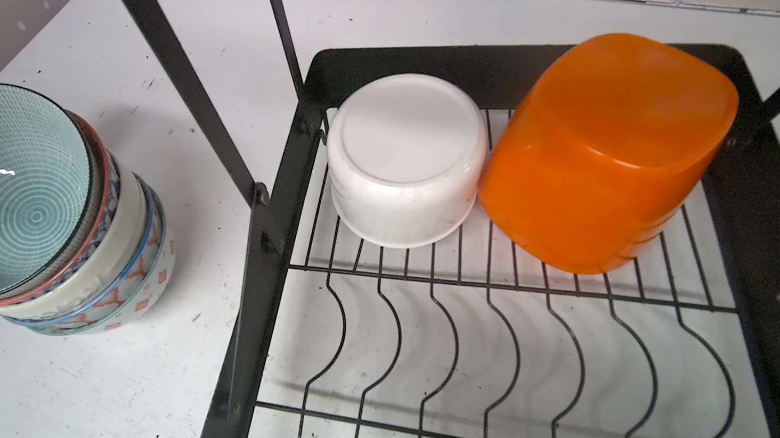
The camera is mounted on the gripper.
Which vertical rule-of-thirds line is the orange bowl @ x=608, y=146 farther from: left or right? -> Left.
Assuming grippers parked at each side edge of the image and the closer one picks things up, will the right gripper pick up the orange bowl @ x=608, y=146? -> Yes.
